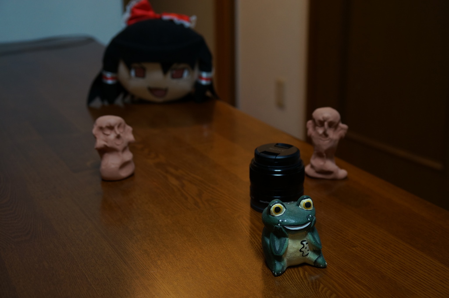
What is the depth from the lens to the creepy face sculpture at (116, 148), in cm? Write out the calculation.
Opposite edges: (110, 115), (120, 180)
Actual size across the view ≈ 8.5 cm
Size in the image = √((120 - 110)² + (180 - 115)²) = 66 px
Focal length ≈ 630 px
Depth = focal length × actual size / size in the image = 630 × 8.5 / 66 = 81.1 cm
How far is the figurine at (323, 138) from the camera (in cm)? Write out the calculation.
Opposite edges: (327, 106), (325, 179)
Actual size across the view ≈ 9.3 cm
Size in the image = √((327 - 325)² + (179 - 106)²) = 73 px
Depth = focal length × actual size / size in the image = 630 × 9.3 / 73 = 80.3 cm
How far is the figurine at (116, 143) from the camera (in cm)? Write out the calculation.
Opposite edges: (110, 115), (120, 180)
Actual size across the view ≈ 8.5 cm
Size in the image = √((120 - 110)² + (180 - 115)²) = 66 px
Depth = focal length × actual size / size in the image = 630 × 8.5 / 66 = 81.1 cm
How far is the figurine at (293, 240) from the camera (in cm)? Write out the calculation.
Opposite edges: (277, 199), (291, 266)
Actual size across the view ≈ 6.5 cm
Size in the image = √((291 - 277)² + (266 - 199)²) = 68 px
Depth = focal length × actual size / size in the image = 630 × 6.5 / 68 = 60.2 cm
